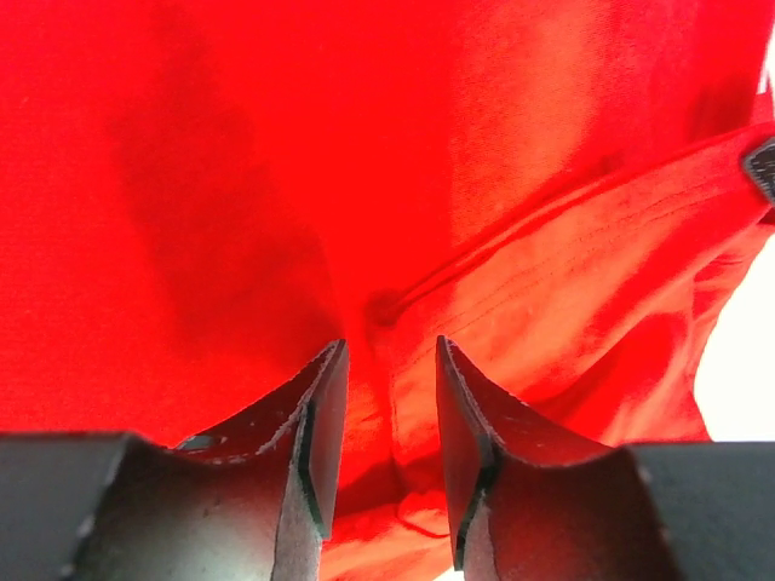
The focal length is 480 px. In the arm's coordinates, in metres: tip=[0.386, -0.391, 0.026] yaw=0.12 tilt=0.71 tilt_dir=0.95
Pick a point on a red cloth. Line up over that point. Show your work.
Red cloth: pixel (244, 184)
Going straight down, the gripper lands at: (377, 341)
Error right in the picture ≈ -0.037 m
Error up in the picture ≈ 0.054 m
Picture right, in the arm's axes = (cos(yaw), sin(yaw)) = (cos(0.12), sin(0.12)) = (0.993, 0.120)
Picture up, in the arm's axes = (-sin(yaw), cos(yaw)) = (-0.120, 0.993)
Move = error right * picture right + error up * picture up = -0.037 * (0.993, 0.120) + 0.054 * (-0.120, 0.993) = (-0.043, 0.049) m
Target = tip + move = (0.386, -0.391) + (-0.043, 0.049) = (0.343, -0.342) m
Distance to move = sqrt((-0.043)^2 + 0.049^2) = 0.065 m
Lined up already (within 0.02 m)? 0.065 >= 0.02, so no
